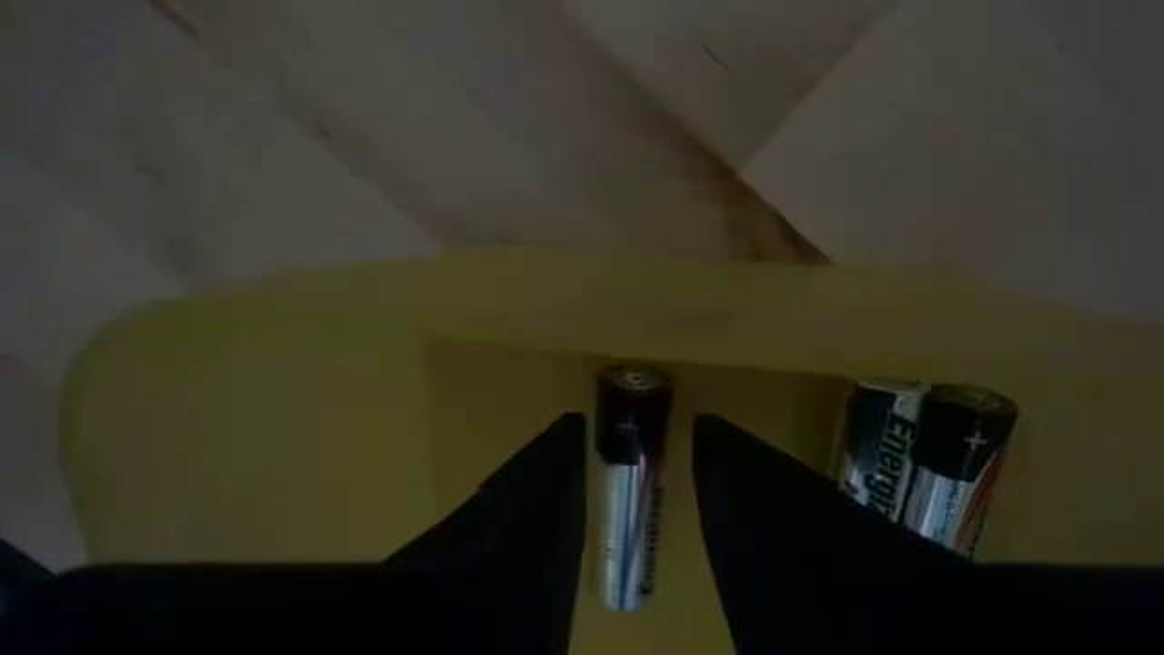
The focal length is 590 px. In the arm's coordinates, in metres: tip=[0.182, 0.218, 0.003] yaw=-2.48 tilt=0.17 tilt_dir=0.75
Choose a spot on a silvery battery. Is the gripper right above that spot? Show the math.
Silvery battery: at (628, 483)
Where the gripper would land: (643, 433)
Gap right in the image ≈ -0.001 m
Gap up in the image ≈ -0.005 m
Image right, in the arm's axes = (cos(yaw), sin(yaw)) = (cos(-2.48), sin(-2.48)) = (-0.789, -0.614)
Image up, in the arm's axes = (-sin(yaw), cos(yaw)) = (0.614, -0.789)
Move = gap right × image right + gap up × image up = -0.001 × (-0.789, -0.614) + (-0.005) × (0.614, -0.789) = (-0.002, 0.005) m
Goal = tip + move = (0.182, 0.218) + (-0.002, 0.005) = (0.180, 0.223) m
Length of the move = √((-0.002)² + 0.005²) = 0.005 m
Lined up (within 0.02 m)? 0.005 < 0.02, so yes
